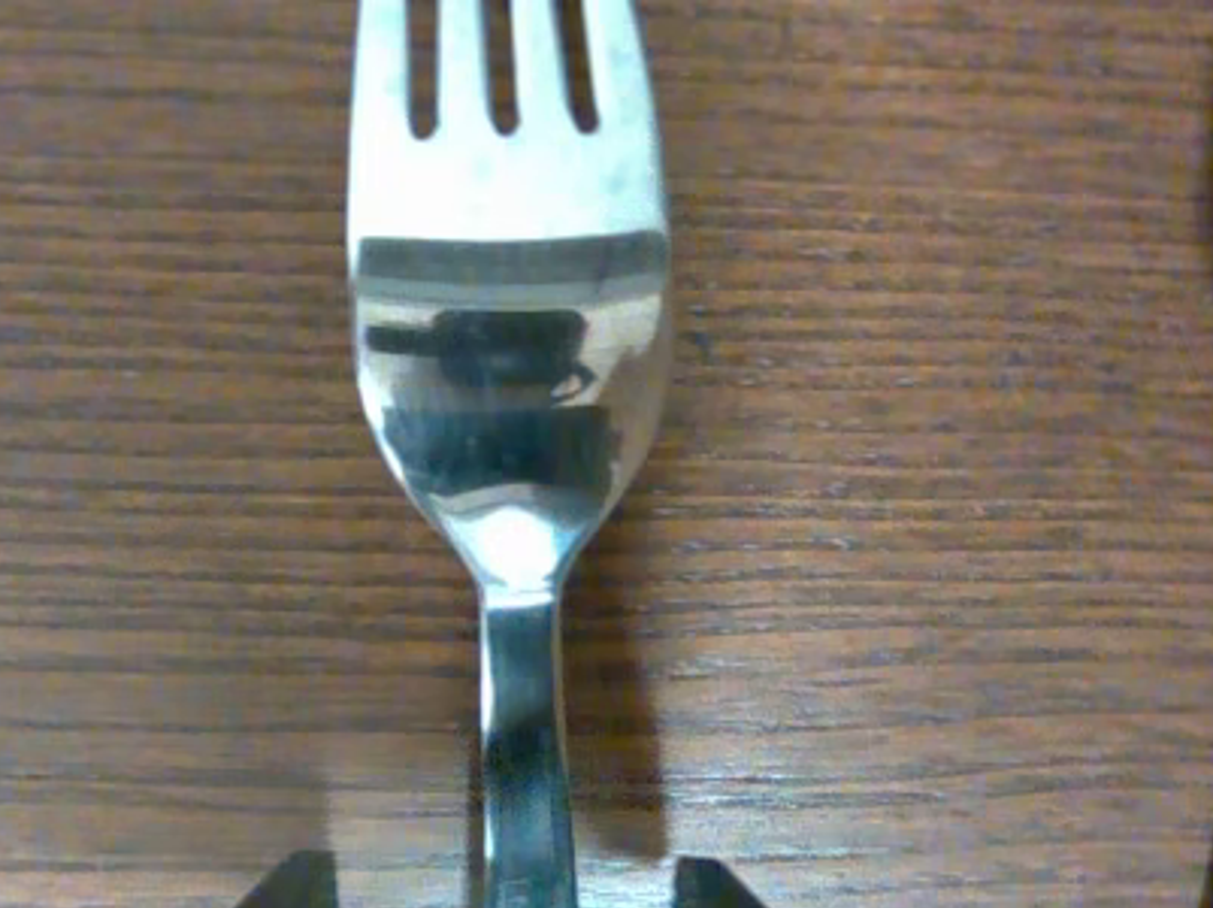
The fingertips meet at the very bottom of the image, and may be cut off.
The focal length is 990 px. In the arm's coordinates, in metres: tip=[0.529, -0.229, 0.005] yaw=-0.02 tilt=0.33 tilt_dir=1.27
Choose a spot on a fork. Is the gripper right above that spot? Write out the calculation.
Fork: at (506, 225)
Where the gripper would land: (490, 895)
Offset right in the picture ≈ 0.000 m
Offset up in the picture ≈ 0.061 m
Picture right, in the arm's axes = (cos(yaw), sin(yaw)) = (cos(-0.02), sin(-0.02)) = (1.000, -0.020)
Picture up, in the arm's axes = (-sin(yaw), cos(yaw)) = (0.020, 1.000)
Move = offset right × picture right + offset up × picture up = 0.000 × (1.000, -0.020) + 0.061 × (0.020, 1.000) = (0.001, 0.061) m
Target = tip + move = (0.529, -0.229) + (0.001, 0.061) = (0.530, -0.168) m
Distance to move = √(0.001² + 0.061²) = 0.061 m
Lined up (within 0.02 m)? 0.061 ≥ 0.02, so no
